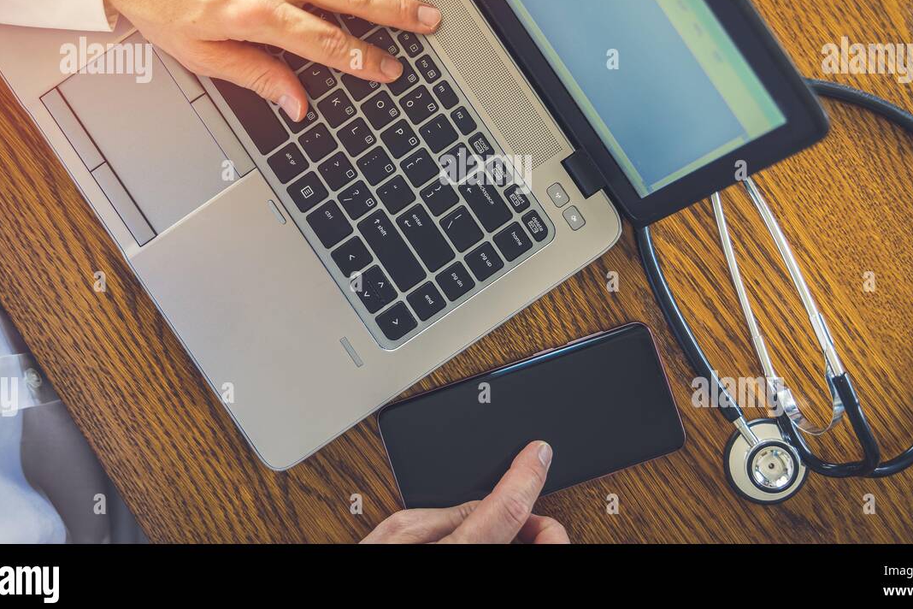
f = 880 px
the laptop key at pixel 391,250 depth - 453 mm.
the stethoscope camera depth - 477 mm.
depth of pixel 632,491 - 489 mm.
real distance the stethoscope at pixel 786,431 to the black smartphone at pixel 533,405 - 137 mm.
camera-to-pixel 81,221 distance - 490 mm.
